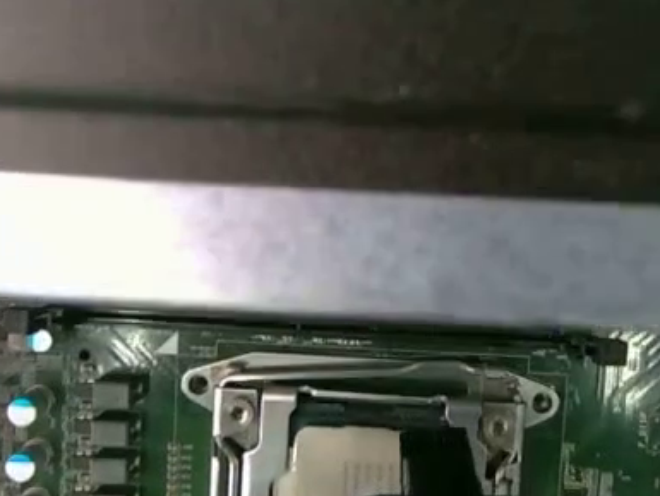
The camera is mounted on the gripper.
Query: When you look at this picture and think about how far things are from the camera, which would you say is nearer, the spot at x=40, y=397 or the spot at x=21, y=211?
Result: The spot at x=21, y=211.
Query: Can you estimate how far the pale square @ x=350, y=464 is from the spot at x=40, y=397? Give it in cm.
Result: About 8.6 centimeters.
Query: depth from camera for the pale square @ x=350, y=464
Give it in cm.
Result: About 18.4 centimeters.
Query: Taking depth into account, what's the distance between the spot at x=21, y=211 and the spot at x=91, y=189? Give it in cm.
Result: About 1.2 centimeters.
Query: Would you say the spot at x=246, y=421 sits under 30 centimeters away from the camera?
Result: Yes.
